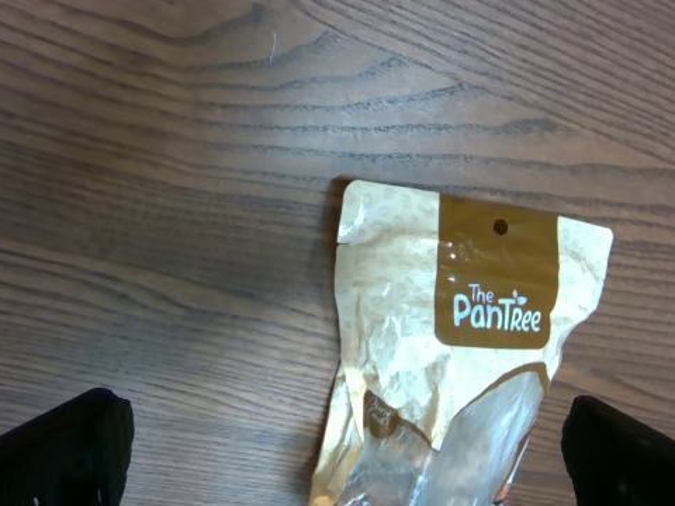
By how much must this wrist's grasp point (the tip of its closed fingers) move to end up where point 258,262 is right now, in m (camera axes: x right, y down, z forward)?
(-0.037, -0.030, 0.119)

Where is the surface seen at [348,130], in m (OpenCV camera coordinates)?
(0.005, -0.055, 0.205)

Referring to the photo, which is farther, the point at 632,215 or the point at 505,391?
the point at 632,215

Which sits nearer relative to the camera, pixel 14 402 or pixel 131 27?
pixel 131 27

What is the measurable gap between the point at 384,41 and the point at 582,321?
0.610 ft

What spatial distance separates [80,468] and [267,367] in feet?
0.48

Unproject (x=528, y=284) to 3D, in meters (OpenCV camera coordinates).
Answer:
(0.088, 0.015, 0.210)

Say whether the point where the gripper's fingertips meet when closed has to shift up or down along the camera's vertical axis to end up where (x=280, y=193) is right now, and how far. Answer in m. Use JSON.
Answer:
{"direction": "up", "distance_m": 0.061}

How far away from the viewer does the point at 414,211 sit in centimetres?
19.9

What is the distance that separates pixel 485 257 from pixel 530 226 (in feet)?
0.11

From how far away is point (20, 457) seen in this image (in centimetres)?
6.8

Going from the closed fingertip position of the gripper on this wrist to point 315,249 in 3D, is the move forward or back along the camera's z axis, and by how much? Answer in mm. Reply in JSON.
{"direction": "forward", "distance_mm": 122}

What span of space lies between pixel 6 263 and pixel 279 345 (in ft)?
0.41

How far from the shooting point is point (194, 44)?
0.19 m

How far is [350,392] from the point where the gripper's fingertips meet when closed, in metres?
0.14

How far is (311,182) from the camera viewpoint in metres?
0.21

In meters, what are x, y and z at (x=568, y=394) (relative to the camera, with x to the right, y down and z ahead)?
(0.137, 0.084, 0.268)

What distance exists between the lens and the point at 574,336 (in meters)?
0.26

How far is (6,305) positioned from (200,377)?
0.294 ft

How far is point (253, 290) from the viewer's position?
0.22m

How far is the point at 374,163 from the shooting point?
0.693 ft

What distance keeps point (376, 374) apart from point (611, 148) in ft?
0.54

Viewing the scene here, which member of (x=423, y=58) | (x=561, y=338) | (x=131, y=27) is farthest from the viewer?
(x=561, y=338)

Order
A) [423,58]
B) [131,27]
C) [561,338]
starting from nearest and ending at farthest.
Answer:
[131,27] → [423,58] → [561,338]

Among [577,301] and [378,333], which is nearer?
[378,333]

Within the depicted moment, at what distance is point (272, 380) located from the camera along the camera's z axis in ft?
0.76

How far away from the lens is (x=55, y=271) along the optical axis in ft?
0.65
